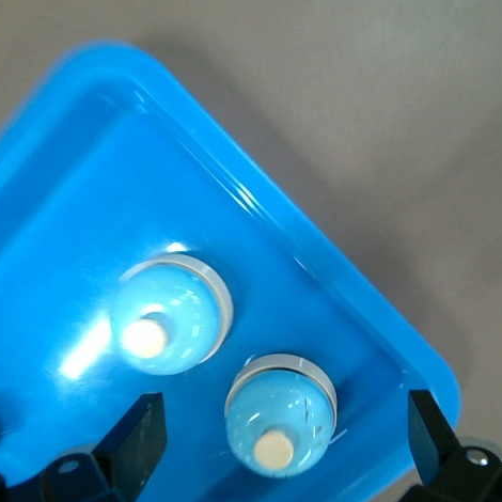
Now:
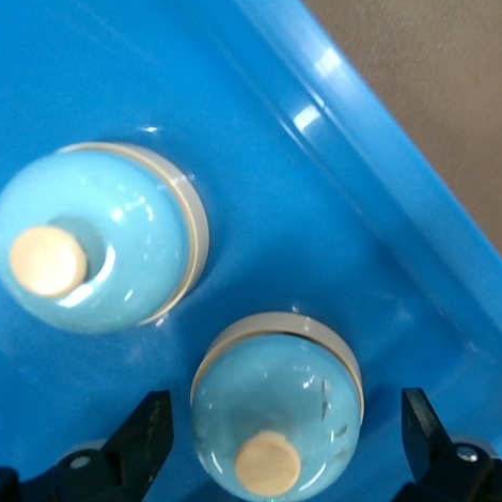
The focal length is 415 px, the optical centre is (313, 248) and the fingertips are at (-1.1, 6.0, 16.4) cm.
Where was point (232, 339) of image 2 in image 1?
[251, 373]
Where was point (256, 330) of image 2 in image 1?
[267, 367]
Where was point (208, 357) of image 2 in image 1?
[236, 384]
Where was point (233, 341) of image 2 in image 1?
[252, 374]
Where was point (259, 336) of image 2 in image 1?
[268, 371]
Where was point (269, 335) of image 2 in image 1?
[274, 370]
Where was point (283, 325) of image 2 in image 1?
[284, 363]
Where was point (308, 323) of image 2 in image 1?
[301, 361]
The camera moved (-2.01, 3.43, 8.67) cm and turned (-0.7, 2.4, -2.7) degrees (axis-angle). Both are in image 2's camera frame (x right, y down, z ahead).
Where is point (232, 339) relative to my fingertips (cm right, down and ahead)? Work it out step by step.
In image 1: (251, 373)
Lens distortion: small
With the camera's turn undone = (251, 373) rotated by (0.7, -2.4, 2.7) degrees = (228, 365)
Parallax in y = 365 - 339 = 26 px
Pixels from centre = 365 - 248 = 117 px
Depth = (focal length * move down - pixels from centre * move ahead) / parallax = (415 * 3.43 - 117 * 8.67) / 26 = (1423.45 - 1014.39) / 26 = 409.06 / 26 = 15.7 cm
Right of the camera = (x - centre x) * depth / focal length = (232 - 313) * 15.7 / 415 = -3.1 cm
Down from the camera = (y - centre y) * depth / focal length = (339 - 248) * 15.7 / 415 = 3.4 cm
From the fingertips = (right, down, depth) - fingertips = (-3.1, 3.4, 15.7) - (-1.1, 6.0, 16.4) = (-2.0, -2.6, -0.7) cm
Between the fingers? no
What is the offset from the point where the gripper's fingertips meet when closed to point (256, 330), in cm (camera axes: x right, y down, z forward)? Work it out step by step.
In image 1: (267, 367)
Lens distortion: small
With the camera's turn undone = (267, 367) rotated by (0.7, -2.4, 2.7) degrees = (244, 359)
Parallax in y = 359 - 330 = 29 px
Pixels from centre = 359 - 248 = 111 px
Depth = (focal length * move down - pixels from centre * move ahead) / parallax = (415 * 3.43 - 111 * 8.67) / 29 = (1423.45 - 962.37) / 29 = 461.08 / 29 = 15.9 cm
Right of the camera = (x - centre x) * depth / focal length = (256 - 313) * 15.9 / 415 = -2.2 cm
Down from the camera = (y - centre y) * depth / focal length = (330 - 248) * 15.9 / 415 = 3.1 cm
From the fingertips = (right, down, depth) - fingertips = (-2.2, 3.1, 15.9) - (-1.1, 6.0, 16.4) = (-1.1, -2.9, -0.5) cm
Between the fingers? no
